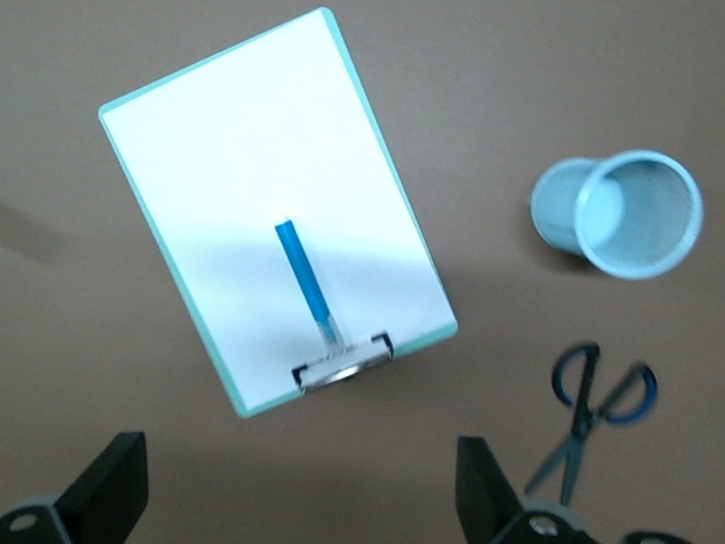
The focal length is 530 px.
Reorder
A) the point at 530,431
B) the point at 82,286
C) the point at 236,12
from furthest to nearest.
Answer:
the point at 530,431, the point at 82,286, the point at 236,12

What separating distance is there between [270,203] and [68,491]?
1.205ft

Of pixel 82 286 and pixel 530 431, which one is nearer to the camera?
pixel 82 286

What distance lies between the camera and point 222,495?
0.51m

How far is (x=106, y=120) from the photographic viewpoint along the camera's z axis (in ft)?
1.48

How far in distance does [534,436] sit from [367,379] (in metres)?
0.17

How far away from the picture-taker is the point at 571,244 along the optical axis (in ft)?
1.37

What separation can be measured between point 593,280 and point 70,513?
46.6 cm

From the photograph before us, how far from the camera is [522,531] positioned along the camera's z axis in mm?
106

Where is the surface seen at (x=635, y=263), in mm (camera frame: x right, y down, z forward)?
(204, -6, 401)

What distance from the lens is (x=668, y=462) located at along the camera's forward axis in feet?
1.70

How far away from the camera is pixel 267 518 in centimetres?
51.5

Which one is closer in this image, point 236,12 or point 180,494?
point 236,12

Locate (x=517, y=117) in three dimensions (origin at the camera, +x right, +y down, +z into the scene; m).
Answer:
(0.135, -0.135, 0.462)

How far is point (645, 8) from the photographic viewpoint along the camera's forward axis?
0.45m

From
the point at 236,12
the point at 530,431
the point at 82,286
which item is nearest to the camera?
the point at 236,12

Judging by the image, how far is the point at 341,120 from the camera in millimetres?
457

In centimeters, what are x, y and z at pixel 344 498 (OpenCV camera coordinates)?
(-1.8, 21.8, 51.4)

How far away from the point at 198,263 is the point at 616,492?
45.3 cm

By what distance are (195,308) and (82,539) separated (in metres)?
0.38

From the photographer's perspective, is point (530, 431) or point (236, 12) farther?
point (530, 431)

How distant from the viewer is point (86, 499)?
11.4cm

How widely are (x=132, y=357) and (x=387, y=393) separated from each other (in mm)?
241
